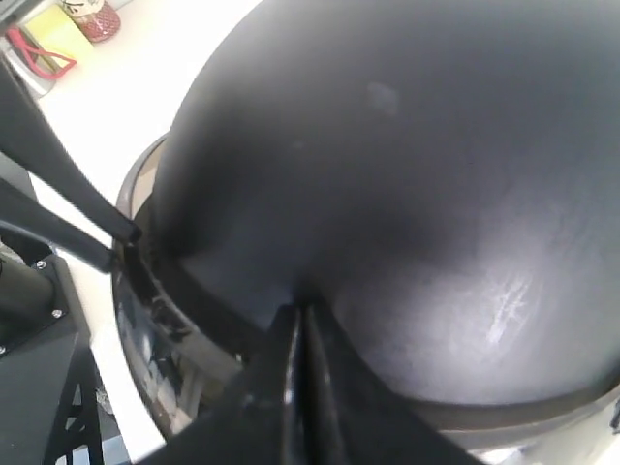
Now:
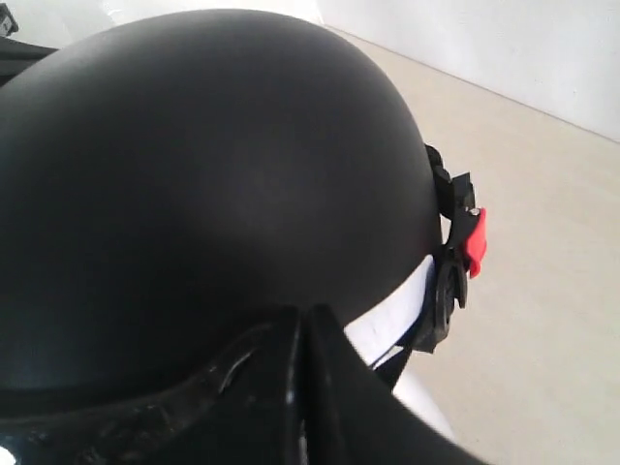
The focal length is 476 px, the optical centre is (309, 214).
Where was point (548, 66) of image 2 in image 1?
out of view
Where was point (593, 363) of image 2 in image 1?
out of view
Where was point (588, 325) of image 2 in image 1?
out of view
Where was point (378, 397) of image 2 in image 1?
on the gripper
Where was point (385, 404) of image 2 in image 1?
on the gripper
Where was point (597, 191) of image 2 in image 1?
out of view
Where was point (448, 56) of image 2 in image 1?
out of view
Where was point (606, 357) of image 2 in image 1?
out of view
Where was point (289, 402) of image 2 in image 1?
on the gripper
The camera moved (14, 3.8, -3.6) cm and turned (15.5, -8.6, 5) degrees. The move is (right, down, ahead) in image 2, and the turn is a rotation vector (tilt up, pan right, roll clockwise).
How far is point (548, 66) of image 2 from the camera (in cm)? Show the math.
Match in image 1: out of view, so can't triangulate
Depth by eye ≈ 56.7 cm
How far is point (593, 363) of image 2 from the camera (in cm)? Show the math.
Match in image 1: out of view, so can't triangulate
Depth by eye ≈ 39.9 cm
